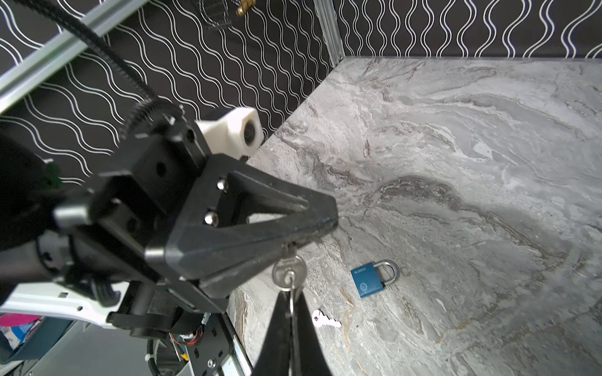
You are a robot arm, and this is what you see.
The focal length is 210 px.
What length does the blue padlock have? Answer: 6.5 cm.
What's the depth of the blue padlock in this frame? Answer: 29.8 cm.
